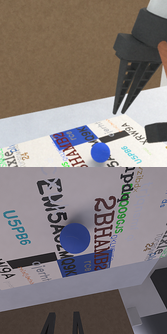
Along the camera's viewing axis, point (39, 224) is 193 mm out.
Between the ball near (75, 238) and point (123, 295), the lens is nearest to the ball near (75, 238).
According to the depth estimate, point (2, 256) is 226 mm from the camera.
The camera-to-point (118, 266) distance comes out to 324 mm.
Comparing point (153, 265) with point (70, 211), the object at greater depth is point (153, 265).
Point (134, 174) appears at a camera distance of 165 mm.
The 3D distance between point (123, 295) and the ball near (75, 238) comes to 2567 mm.
